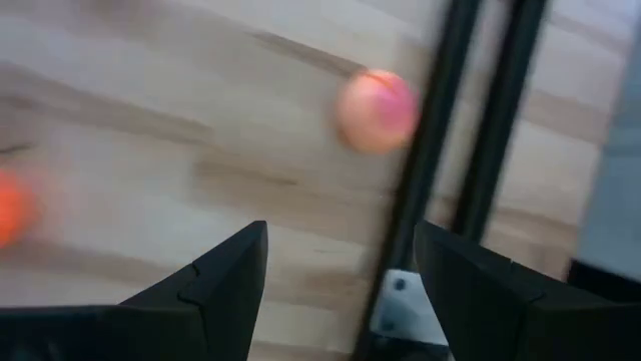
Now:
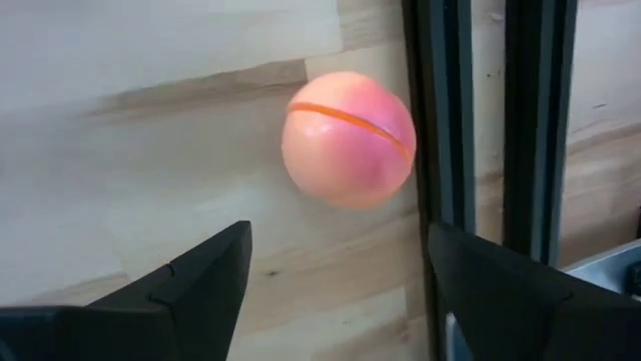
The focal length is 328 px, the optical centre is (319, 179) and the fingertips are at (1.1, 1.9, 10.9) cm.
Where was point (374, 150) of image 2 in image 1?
[392, 105]
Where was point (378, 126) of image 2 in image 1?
[399, 94]
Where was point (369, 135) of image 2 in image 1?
[393, 95]
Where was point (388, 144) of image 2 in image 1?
[400, 106]
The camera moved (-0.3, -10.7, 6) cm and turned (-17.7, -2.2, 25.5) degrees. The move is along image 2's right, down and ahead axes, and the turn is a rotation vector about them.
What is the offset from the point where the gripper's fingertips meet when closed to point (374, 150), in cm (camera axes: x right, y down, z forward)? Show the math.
Match in image 1: (392, 105)
Lens distortion: small
Without the rotation = (392, 105) rotated by (17.7, 2.2, -25.5) degrees = (347, -44)
Disparity in y = -44 - 150 = -194 px
Pixels from centre = -44 - 179 = -223 px
Depth = (focal length * move down - pixels from centre * move ahead) / disparity = (328 * (-10.7) - (-223) * 6) / (-194) = (-3509.6 - (-1338)) / (-194) = -2171.6 / (-194) = 11.2 cm
Right of the camera = (x - centre x) * depth / focal length = (374 - 319) * 11.2 / 328 = 1.9 cm
Down from the camera = (y - centre y) * depth / focal length = (150 - 179) * 11.2 / 328 = -1.0 cm
From the fingertips = (right, down, depth) - fingertips = (1.9, -1.0, 11.2) - (1.1, 1.9, 10.9) = (0.8, -2.9, 0.3) cm
Between the fingers? no
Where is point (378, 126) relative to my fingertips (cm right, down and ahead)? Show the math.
Match in image 1: (399, 94)
Lens distortion: small
Without the rotation = (399, 94) rotated by (17.7, 2.2, -25.5) degrees = (349, -62)
Disparity in y = -62 - 126 = -188 px
Pixels from centre = -62 - 179 = -241 px
Depth = (focal length * move down - pixels from centre * move ahead) / disparity = (328 * (-10.7) - (-241) * 6) / (-188) = (-3509.6 - (-1446)) / (-188) = -2063.6 / (-188) = 11.0 cm
Right of the camera = (x - centre x) * depth / focal length = (378 - 319) * 11.0 / 328 = 2.0 cm
Down from the camera = (y - centre y) * depth / focal length = (126 - 179) * 11.0 / 328 = -1.8 cm
From the fingertips = (right, down, depth) - fingertips = (2.0, -1.8, 11.0) - (1.1, 1.9, 10.9) = (0.9, -3.7, 0.1) cm
Between the fingers? no
